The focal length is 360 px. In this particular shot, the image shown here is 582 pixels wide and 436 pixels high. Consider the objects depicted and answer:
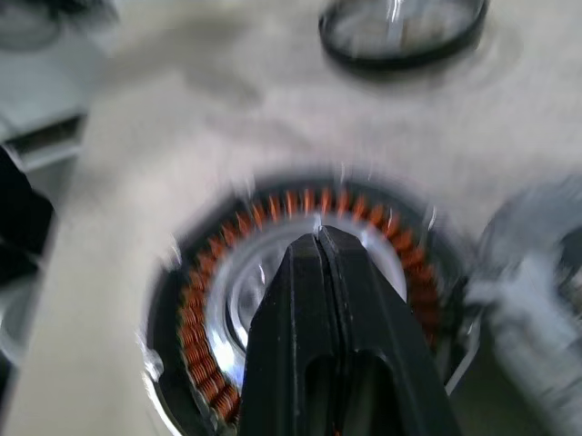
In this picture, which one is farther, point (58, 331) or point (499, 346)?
point (58, 331)

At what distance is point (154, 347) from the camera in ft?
0.346

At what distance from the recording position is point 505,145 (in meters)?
0.153

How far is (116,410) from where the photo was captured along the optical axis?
12.5 cm

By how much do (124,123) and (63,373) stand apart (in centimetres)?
15.4

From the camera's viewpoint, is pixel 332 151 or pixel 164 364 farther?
pixel 332 151

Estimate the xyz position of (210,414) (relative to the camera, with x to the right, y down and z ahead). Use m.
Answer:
(-0.021, 0.053, 0.097)

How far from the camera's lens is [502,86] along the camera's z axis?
17.3 centimetres

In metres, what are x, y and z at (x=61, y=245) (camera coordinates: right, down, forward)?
(-0.111, 0.013, 0.176)

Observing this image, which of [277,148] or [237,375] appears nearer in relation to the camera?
[237,375]

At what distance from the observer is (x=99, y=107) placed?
0.251 meters

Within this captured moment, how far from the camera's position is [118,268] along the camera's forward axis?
6.33 inches

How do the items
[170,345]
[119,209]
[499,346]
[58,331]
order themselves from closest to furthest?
[499,346]
[170,345]
[58,331]
[119,209]

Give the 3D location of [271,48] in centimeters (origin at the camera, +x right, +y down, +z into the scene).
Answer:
(-1.1, -11.6, 24.5)

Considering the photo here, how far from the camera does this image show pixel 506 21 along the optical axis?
201 mm

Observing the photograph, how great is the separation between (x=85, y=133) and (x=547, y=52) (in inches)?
10.63

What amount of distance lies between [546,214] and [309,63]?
6.45 inches

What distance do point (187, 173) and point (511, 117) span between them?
0.156 m

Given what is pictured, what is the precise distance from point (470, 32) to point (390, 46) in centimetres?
3.7

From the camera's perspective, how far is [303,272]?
73 millimetres

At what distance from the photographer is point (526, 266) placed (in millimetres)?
95

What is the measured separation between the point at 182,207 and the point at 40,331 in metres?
0.078

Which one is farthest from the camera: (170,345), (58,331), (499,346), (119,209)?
(119,209)
